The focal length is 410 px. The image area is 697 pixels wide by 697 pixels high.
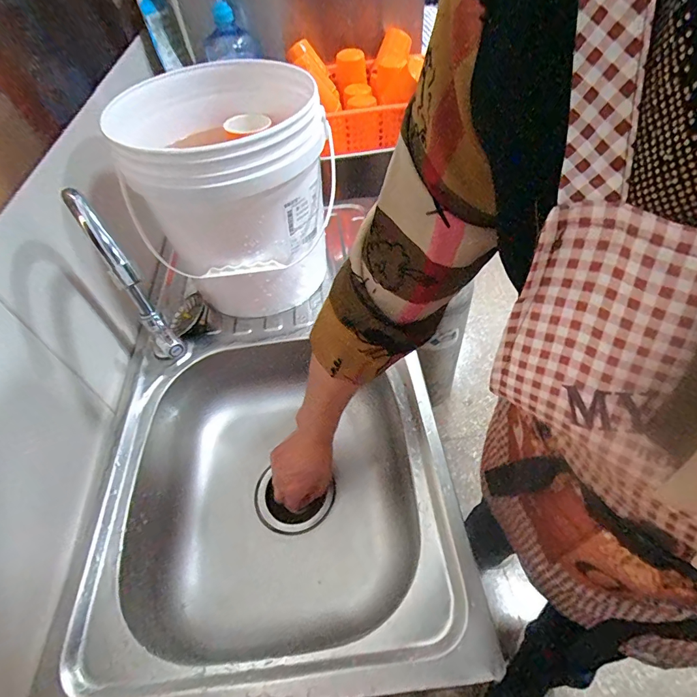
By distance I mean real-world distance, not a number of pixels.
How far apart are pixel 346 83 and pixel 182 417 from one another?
0.733 meters

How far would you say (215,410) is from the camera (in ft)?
1.995

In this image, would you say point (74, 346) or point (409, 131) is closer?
point (409, 131)

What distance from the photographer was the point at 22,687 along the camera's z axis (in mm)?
358

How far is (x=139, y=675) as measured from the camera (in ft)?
1.165

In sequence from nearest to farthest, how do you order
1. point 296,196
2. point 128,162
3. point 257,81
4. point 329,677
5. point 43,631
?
point 329,677
point 43,631
point 128,162
point 296,196
point 257,81

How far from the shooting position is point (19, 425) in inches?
14.98

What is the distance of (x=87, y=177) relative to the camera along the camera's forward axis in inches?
21.28

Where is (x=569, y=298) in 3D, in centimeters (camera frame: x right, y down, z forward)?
(10.2, -2.3, 18.8)

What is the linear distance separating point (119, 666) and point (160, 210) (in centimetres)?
45.4

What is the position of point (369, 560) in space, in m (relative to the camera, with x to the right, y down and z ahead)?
(0.026, 0.264, 0.504)

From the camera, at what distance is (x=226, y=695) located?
1.097ft

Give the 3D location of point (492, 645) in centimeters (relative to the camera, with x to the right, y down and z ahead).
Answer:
(12.2, 25.2, 34.4)

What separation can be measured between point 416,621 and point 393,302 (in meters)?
0.286

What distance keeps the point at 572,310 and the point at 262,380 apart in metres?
0.512

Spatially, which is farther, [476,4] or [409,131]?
[409,131]

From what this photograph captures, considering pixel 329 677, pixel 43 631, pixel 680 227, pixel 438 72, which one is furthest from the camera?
pixel 43 631

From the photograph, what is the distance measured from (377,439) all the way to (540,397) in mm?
397

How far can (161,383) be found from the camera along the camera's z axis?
559 millimetres

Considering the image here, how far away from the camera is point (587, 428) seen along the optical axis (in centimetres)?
19.8

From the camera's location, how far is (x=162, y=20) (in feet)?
2.755

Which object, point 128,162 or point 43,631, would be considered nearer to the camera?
point 43,631

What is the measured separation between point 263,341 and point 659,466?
503mm
